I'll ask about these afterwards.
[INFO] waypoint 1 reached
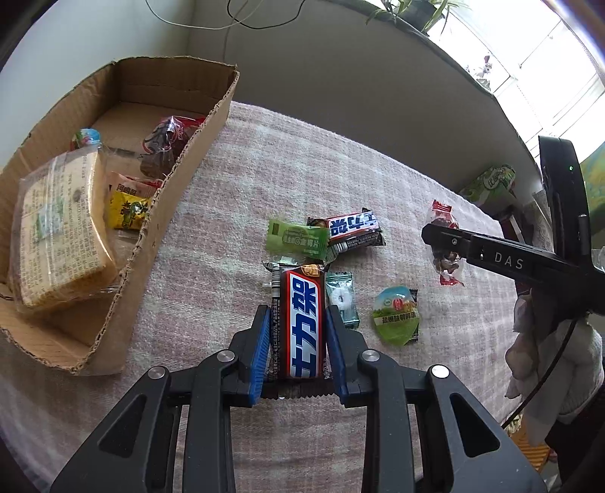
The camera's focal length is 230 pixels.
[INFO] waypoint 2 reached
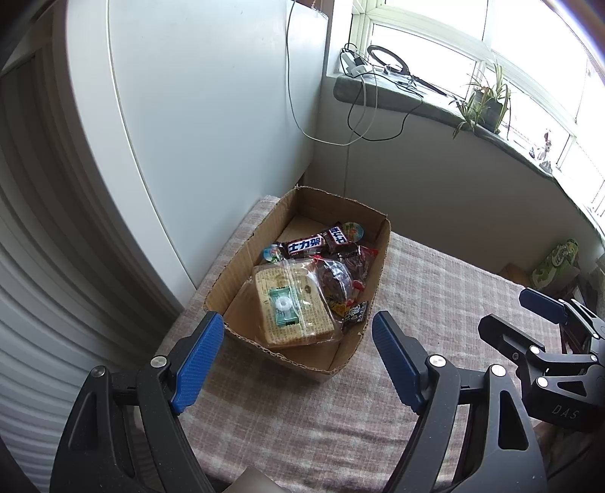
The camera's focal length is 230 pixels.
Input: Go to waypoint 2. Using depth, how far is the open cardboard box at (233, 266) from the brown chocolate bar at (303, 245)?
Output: approximately 11 centimetres
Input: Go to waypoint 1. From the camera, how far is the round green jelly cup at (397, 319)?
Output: approximately 18 centimetres
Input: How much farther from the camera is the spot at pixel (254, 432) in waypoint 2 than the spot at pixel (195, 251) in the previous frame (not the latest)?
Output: 5 centimetres
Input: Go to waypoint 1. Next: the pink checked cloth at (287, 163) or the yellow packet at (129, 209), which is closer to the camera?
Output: the yellow packet
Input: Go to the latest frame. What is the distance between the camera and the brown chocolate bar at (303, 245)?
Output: approximately 35 centimetres
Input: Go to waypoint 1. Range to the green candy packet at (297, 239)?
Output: approximately 18 centimetres
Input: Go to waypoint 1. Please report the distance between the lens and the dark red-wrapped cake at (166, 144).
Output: approximately 14 centimetres
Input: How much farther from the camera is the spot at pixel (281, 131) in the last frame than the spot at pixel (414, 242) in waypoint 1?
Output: 20 centimetres
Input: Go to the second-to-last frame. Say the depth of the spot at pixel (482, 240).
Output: approximately 11 centimetres
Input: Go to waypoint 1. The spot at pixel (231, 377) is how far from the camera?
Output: approximately 7 centimetres
